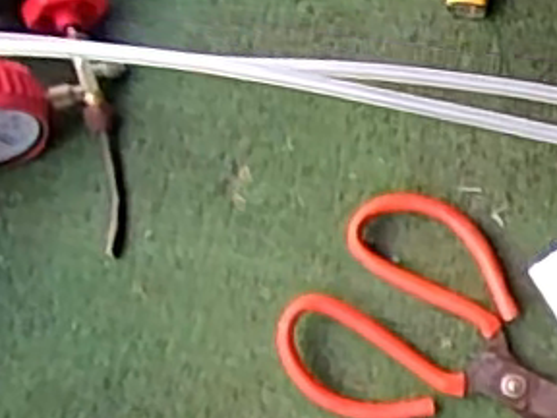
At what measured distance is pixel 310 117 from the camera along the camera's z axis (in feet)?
1.96

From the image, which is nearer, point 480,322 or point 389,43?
point 480,322

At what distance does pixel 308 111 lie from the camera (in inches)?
23.58

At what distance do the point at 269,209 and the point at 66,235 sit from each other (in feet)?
0.38

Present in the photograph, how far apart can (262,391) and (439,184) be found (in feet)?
0.47

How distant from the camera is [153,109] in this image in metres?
0.62

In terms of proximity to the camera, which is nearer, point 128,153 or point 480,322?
point 480,322

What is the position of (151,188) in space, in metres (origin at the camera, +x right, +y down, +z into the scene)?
(-0.069, -0.011, 0.603)

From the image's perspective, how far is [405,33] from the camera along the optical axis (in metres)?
0.61

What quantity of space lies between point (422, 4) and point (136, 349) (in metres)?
0.25

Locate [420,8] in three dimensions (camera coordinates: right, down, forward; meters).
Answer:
(0.081, -0.115, 0.616)

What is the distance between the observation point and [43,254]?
1.995 feet

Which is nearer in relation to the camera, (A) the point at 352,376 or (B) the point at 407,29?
(A) the point at 352,376

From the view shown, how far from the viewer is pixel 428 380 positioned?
54.1 cm

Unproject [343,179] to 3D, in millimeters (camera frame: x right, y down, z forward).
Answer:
(35, -16, 584)

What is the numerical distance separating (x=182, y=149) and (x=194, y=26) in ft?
0.26

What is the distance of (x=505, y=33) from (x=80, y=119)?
24.3cm

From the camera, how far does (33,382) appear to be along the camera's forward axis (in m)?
0.58

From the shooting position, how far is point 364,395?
55.2cm

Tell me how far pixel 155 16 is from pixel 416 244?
21.0 centimetres

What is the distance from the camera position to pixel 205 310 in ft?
1.91
